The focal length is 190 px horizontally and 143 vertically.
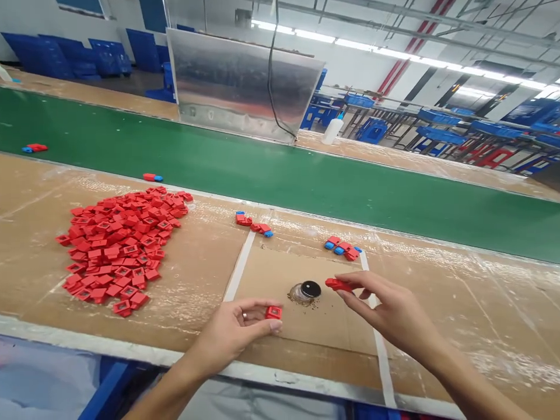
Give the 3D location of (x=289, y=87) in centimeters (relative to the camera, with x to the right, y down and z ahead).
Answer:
(3.2, -66.4, 78.8)

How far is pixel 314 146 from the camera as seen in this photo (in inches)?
40.82

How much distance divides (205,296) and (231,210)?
10.46 inches

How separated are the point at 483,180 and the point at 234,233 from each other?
153.9 centimetres

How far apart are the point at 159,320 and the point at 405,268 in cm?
52.7

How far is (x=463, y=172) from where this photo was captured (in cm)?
125.0

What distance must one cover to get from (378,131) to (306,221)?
4280mm

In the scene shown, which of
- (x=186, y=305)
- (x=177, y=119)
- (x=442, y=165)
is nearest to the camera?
(x=186, y=305)

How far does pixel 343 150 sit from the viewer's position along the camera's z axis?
1.08 meters

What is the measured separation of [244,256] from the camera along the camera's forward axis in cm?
37.7

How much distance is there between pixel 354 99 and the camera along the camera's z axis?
2.96 metres

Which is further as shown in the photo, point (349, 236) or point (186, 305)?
point (349, 236)

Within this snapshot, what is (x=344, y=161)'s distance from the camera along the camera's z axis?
0.98 metres

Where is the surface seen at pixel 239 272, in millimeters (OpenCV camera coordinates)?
(-79, 158, 346)

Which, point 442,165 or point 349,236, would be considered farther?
point 442,165

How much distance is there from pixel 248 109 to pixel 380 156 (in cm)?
78.8

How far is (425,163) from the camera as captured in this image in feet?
4.04

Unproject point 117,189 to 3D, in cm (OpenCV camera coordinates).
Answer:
(-43.6, -7.1, 45.7)

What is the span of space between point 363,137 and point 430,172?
291.9 cm

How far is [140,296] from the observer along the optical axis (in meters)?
0.26

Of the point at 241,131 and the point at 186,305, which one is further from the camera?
the point at 241,131

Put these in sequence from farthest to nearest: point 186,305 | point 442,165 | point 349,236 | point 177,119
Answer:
point 442,165
point 177,119
point 349,236
point 186,305

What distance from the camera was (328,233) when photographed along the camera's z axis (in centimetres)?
50.4
